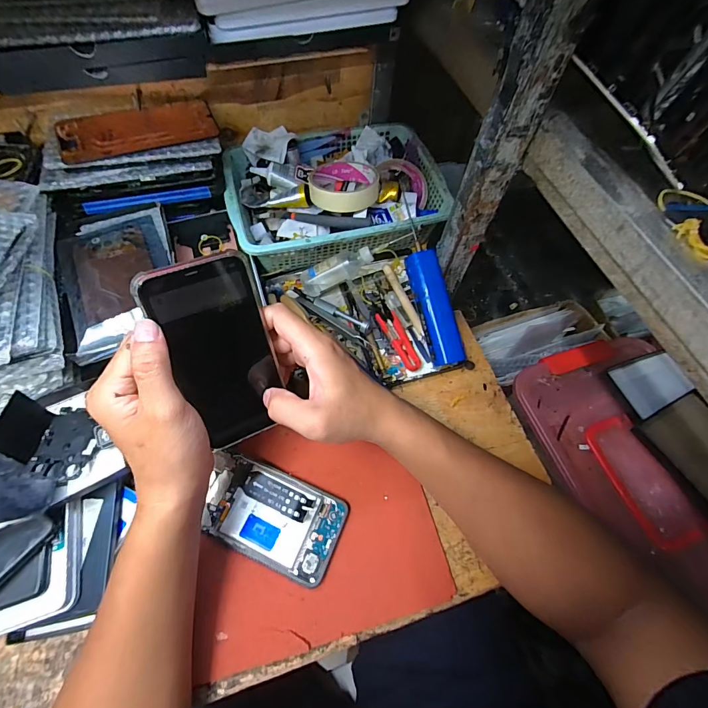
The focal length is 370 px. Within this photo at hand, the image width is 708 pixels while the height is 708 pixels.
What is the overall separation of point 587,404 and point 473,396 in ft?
0.501

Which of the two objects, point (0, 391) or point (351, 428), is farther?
point (0, 391)

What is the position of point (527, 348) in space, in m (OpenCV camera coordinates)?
(0.242, -0.009, 0.527)

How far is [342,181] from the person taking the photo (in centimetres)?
48.1

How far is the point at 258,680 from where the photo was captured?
1.001ft

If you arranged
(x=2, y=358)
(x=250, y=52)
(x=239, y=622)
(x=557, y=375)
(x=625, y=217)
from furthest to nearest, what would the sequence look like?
(x=557, y=375) → (x=250, y=52) → (x=239, y=622) → (x=2, y=358) → (x=625, y=217)

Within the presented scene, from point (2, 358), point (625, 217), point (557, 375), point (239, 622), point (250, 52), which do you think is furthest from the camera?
point (557, 375)

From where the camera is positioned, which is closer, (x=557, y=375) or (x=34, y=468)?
(x=34, y=468)

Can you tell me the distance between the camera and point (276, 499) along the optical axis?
1.164ft

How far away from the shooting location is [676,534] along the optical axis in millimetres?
379

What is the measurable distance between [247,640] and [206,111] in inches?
20.84

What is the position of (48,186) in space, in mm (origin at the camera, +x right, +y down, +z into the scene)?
(-315, -172, 371)

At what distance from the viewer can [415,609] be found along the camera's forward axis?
33.1 cm

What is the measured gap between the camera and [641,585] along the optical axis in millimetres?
279

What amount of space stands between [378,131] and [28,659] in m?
0.670

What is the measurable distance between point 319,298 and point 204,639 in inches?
13.88

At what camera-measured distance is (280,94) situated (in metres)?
0.449

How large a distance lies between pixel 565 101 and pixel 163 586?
0.470m

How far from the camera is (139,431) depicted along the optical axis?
0.238 metres

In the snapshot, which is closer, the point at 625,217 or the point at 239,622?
the point at 625,217

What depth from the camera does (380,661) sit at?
19.79 inches

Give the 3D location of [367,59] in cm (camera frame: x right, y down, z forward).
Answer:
(1.7, -35.4, 43.8)

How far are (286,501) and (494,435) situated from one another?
227 mm
